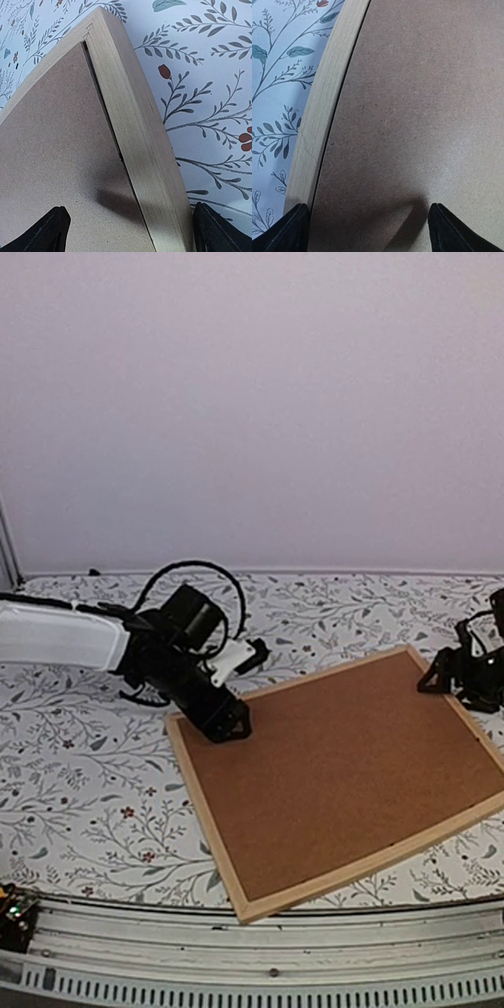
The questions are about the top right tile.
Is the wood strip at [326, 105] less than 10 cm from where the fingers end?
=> yes
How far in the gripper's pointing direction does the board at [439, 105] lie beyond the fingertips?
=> 1.7 in
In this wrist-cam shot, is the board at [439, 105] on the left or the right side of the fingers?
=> right
